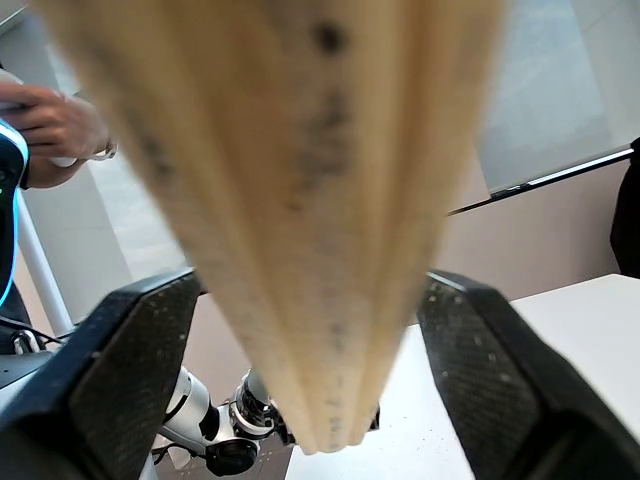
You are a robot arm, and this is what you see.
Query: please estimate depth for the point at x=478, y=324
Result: about 6.1 centimeters
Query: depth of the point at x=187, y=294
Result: about 7.9 centimeters
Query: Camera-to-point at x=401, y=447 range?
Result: about 44.8 centimeters
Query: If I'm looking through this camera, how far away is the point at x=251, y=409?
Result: about 41.0 centimeters
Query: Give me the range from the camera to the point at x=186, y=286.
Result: about 7.7 centimeters
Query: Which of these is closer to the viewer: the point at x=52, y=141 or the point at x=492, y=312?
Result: the point at x=492, y=312
